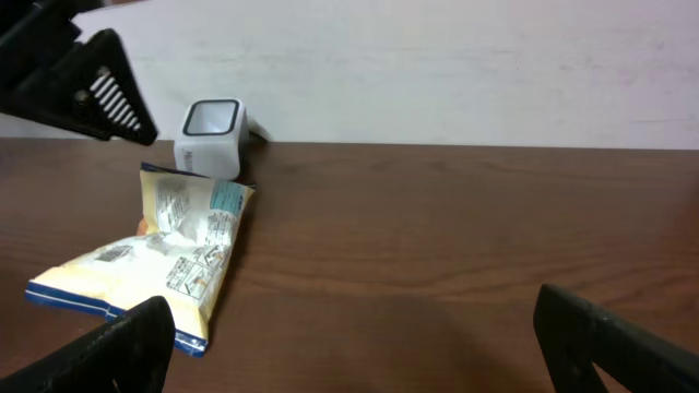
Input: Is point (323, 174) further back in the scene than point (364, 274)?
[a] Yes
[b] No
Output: a
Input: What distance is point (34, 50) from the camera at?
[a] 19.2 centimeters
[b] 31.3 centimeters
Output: a
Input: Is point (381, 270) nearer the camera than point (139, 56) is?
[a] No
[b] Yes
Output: b
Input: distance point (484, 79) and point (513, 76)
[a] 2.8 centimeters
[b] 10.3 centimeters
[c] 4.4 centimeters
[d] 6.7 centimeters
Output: c
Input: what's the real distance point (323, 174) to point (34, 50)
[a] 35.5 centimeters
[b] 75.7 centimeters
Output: a
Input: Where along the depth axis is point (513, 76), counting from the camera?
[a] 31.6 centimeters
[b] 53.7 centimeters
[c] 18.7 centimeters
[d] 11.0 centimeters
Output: b
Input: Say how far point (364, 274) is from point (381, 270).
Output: 1.8 centimeters
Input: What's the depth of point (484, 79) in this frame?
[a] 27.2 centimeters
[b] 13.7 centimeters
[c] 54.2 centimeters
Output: c
